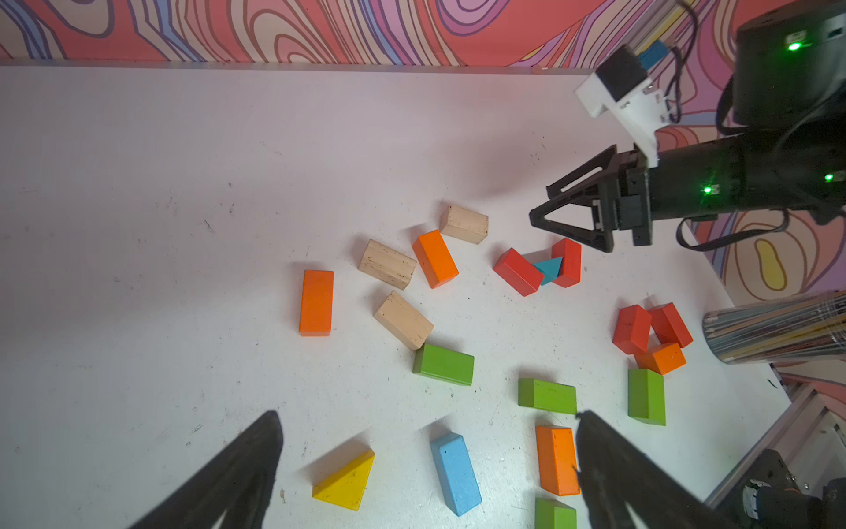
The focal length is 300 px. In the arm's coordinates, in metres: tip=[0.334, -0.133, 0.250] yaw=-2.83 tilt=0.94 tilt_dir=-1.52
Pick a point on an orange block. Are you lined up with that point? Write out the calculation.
Orange block: at (318, 280)
Going straight down, the gripper lands at: (348, 410)
Offset right in the picture ≈ -0.045 m
Offset up in the picture ≈ 0.114 m
Picture right, in the arm's axes = (cos(yaw), sin(yaw)) = (cos(-2.83), sin(-2.83)) = (-0.952, -0.307)
Picture up, in the arm's axes = (-sin(yaw), cos(yaw)) = (0.307, -0.952)
Move = offset right × picture right + offset up × picture up = -0.045 × (-0.952, -0.307) + 0.114 × (0.307, -0.952) = (0.078, -0.095) m
Target = tip + move = (0.334, -0.133) + (0.078, -0.095) = (0.412, -0.228) m
Distance to move = √(0.078² + (-0.095)²) = 0.123 m
Lined up (within 0.02 m)? 0.123 ≥ 0.02, so no
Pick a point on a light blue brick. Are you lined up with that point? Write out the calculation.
Light blue brick: at (462, 497)
Going straight down, the gripper lands at: (348, 410)
Offset right in the picture ≈ 0.110 m
Offset up in the picture ≈ -0.070 m
Picture right, in the arm's axes = (cos(yaw), sin(yaw)) = (cos(-2.83), sin(-2.83)) = (-0.952, -0.307)
Picture up, in the arm's axes = (-sin(yaw), cos(yaw)) = (0.307, -0.952)
Move = offset right × picture right + offset up × picture up = 0.110 × (-0.952, -0.307) + (-0.070) × (0.307, -0.952) = (-0.126, 0.033) m
Target = tip + move = (0.334, -0.133) + (-0.126, 0.033) = (0.208, -0.100) m
Distance to move = √((-0.126)² + 0.033²) = 0.130 m
Lined up (within 0.02 m)? 0.130 ≥ 0.02, so no
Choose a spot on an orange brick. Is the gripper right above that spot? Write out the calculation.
Orange brick: at (556, 447)
Going straight down, the gripper lands at: (348, 410)
Offset right in the picture ≈ 0.225 m
Offset up in the picture ≈ -0.036 m
Picture right, in the arm's axes = (cos(yaw), sin(yaw)) = (cos(-2.83), sin(-2.83)) = (-0.952, -0.307)
Picture up, in the arm's axes = (-sin(yaw), cos(yaw)) = (0.307, -0.952)
Move = offset right × picture right + offset up × picture up = 0.225 × (-0.952, -0.307) + (-0.036) × (0.307, -0.952) = (-0.225, -0.035) m
Target = tip + move = (0.334, -0.133) + (-0.225, -0.035) = (0.109, -0.168) m
Distance to move = √((-0.225)² + (-0.035)²) = 0.228 m
Lined up (within 0.02 m)? 0.228 ≥ 0.02, so no
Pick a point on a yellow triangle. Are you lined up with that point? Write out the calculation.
Yellow triangle: at (342, 487)
Going straight down, the gripper lands at: (348, 410)
Offset right in the picture ≈ -0.002 m
Offset up in the picture ≈ -0.056 m
Picture right, in the arm's axes = (cos(yaw), sin(yaw)) = (cos(-2.83), sin(-2.83)) = (-0.952, -0.307)
Picture up, in the arm's axes = (-sin(yaw), cos(yaw)) = (0.307, -0.952)
Move = offset right × picture right + offset up × picture up = -0.002 × (-0.952, -0.307) + (-0.056) × (0.307, -0.952) = (-0.015, 0.054) m
Target = tip + move = (0.334, -0.133) + (-0.015, 0.054) = (0.319, -0.079) m
Distance to move = √((-0.015)² + 0.054²) = 0.056 m
Lined up (within 0.02 m)? 0.056 ≥ 0.02, so no
